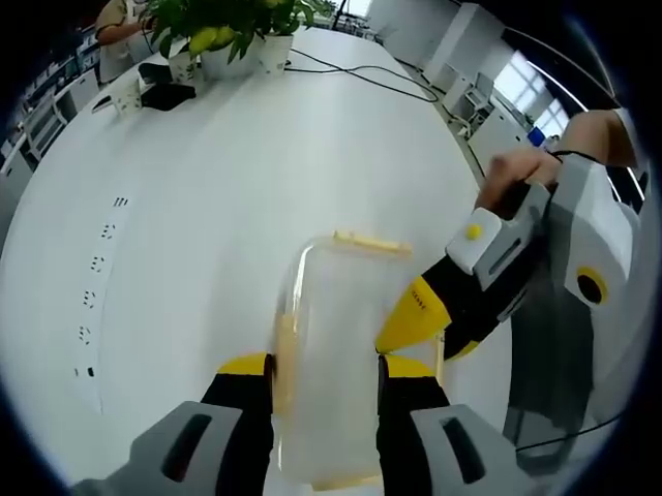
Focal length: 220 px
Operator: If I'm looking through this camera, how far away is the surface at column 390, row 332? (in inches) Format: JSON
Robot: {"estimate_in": 4.4}
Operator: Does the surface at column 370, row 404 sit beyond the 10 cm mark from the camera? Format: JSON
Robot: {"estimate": true}
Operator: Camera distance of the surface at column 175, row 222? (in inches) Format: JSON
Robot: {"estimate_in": 7.5}
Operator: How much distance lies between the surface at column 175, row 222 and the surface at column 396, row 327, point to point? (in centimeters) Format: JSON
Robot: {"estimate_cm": 22.7}
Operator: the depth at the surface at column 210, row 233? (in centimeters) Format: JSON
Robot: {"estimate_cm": 19.7}
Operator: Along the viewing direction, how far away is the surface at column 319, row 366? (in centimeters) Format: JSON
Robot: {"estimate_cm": 17.7}
